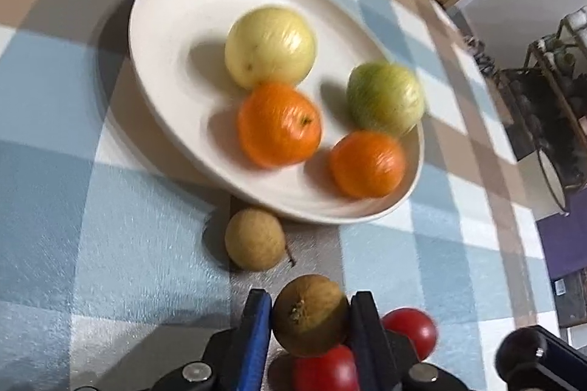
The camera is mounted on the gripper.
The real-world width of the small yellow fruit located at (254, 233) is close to 1 inch.
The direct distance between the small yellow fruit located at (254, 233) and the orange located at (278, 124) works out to 2 inches.
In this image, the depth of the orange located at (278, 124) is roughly 6 inches.
